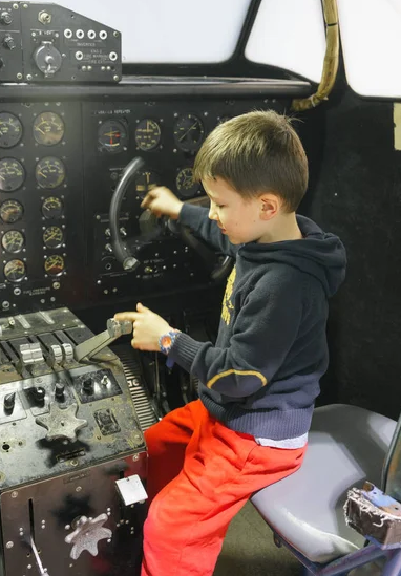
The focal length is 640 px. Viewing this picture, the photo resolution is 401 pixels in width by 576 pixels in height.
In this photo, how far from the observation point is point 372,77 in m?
1.91

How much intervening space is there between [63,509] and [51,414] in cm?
20

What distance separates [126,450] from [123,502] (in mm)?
113

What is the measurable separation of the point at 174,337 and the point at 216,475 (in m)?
0.32

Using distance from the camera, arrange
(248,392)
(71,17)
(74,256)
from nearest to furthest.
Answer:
1. (248,392)
2. (71,17)
3. (74,256)

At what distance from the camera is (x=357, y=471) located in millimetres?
1434

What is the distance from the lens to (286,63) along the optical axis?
2.24 meters

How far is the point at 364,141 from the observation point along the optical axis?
6.36 feet

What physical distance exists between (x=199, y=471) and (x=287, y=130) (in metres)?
0.79

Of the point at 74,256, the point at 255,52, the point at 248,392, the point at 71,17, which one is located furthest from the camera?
the point at 255,52

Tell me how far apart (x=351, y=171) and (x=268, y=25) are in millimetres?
640

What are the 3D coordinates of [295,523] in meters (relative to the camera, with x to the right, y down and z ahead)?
(0.19, 0.48, 1.30)

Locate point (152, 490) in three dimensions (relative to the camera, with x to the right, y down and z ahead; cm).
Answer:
(-14, 57, 179)

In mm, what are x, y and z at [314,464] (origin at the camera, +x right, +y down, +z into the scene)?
(263, 408, 1468)

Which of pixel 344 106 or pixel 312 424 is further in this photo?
pixel 344 106

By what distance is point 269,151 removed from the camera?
1.38 metres

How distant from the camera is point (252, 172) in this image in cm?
137

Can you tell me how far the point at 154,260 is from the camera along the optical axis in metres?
2.12

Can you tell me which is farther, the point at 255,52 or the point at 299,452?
the point at 255,52

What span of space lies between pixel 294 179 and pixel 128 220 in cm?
75

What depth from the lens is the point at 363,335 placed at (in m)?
2.04

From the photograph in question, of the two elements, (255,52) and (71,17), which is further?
(255,52)

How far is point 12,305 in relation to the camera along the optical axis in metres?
1.90
